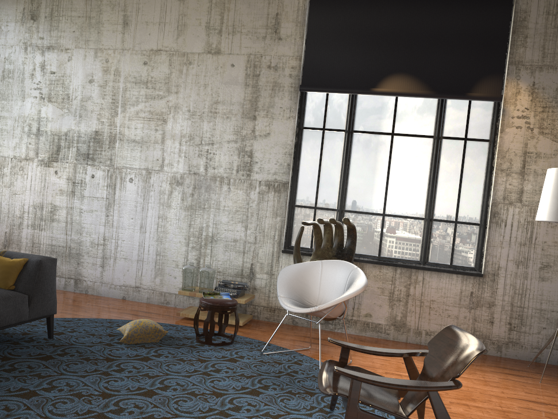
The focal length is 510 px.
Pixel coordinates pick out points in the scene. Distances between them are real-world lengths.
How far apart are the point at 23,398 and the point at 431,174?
5.02m

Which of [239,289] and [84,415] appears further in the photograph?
[239,289]

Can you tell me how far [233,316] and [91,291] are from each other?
2300 mm

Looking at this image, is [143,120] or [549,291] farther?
[143,120]

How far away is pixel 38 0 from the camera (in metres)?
7.57

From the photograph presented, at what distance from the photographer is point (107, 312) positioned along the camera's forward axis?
6321 mm

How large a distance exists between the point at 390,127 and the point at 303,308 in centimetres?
290

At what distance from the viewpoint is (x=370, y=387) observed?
3637 mm

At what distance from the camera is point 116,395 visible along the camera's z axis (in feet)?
12.4

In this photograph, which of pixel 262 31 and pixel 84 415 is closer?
pixel 84 415

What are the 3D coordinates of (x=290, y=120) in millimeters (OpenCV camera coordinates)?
(151, -1160, 6731)

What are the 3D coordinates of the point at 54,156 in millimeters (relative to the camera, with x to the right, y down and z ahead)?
(-3284, -771, 7477)

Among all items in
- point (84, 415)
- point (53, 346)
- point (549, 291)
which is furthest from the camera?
point (549, 291)

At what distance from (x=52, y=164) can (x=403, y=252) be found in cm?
514

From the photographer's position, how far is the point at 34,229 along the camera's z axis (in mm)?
7528

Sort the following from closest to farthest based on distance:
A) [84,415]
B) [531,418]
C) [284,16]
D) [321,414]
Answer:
[84,415], [321,414], [531,418], [284,16]

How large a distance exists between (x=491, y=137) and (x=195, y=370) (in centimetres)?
445

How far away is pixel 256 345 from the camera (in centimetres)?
551

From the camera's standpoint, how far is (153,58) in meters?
7.16

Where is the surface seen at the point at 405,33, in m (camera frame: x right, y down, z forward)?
(1.57, -2.19, 6.42)

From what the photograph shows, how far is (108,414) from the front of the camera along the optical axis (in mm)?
3442

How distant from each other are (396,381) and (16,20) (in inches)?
296

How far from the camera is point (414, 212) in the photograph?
21.2 feet
